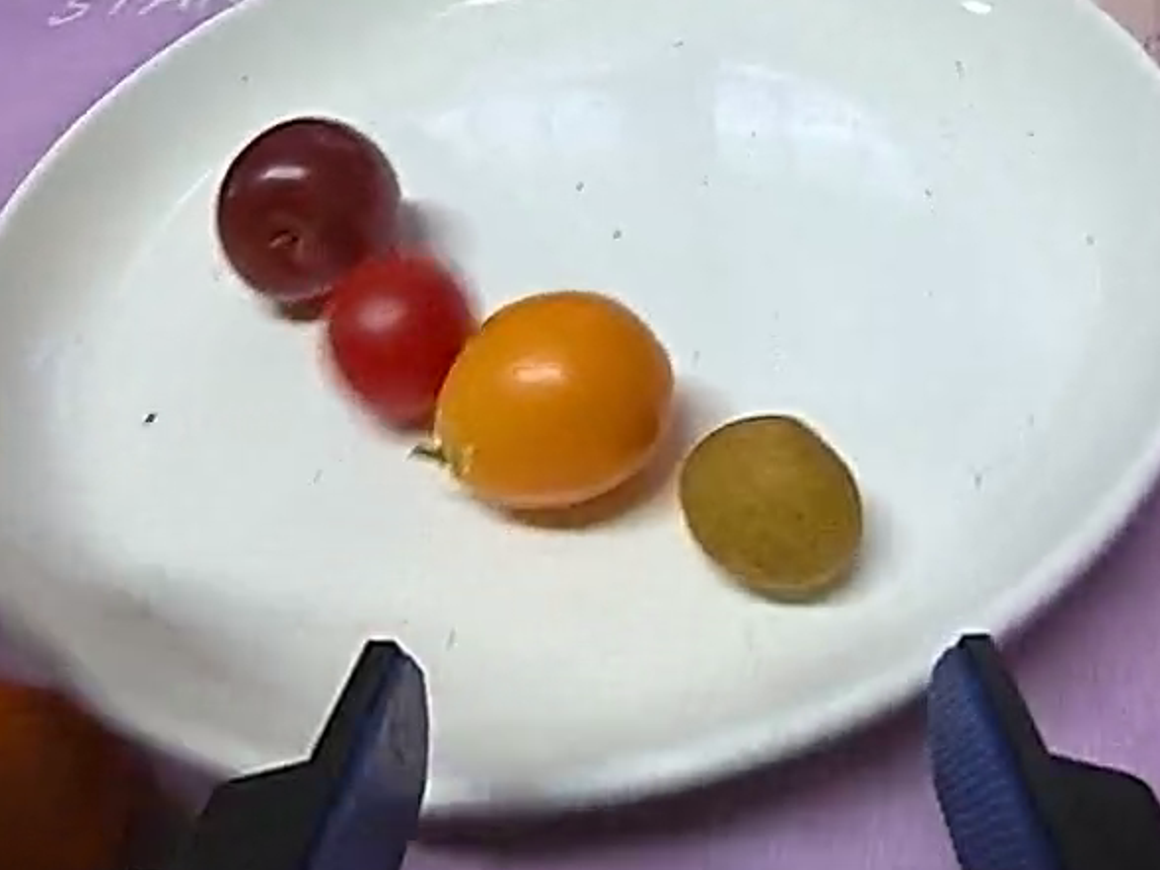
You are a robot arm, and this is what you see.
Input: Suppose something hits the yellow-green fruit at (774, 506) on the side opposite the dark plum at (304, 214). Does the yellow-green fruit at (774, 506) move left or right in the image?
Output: Left.
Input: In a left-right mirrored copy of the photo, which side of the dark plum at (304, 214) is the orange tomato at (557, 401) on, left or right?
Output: Left.
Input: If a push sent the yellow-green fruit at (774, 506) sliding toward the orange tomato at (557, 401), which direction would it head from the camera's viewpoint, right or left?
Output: Left.
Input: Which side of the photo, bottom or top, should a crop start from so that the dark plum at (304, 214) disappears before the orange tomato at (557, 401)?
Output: Top.
